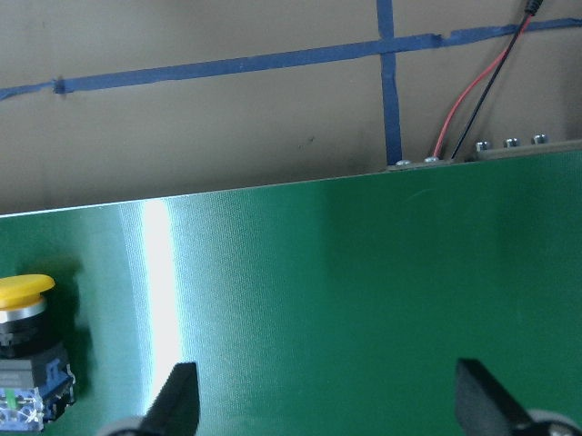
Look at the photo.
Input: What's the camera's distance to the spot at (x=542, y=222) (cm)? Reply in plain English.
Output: The camera is 21 centimeters from the spot at (x=542, y=222).
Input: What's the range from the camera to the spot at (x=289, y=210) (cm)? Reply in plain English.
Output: Somewhere near 23 centimeters.
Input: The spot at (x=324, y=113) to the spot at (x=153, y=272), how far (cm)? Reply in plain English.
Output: They're about 15 centimeters apart.
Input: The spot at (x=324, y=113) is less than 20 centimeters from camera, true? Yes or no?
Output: No.
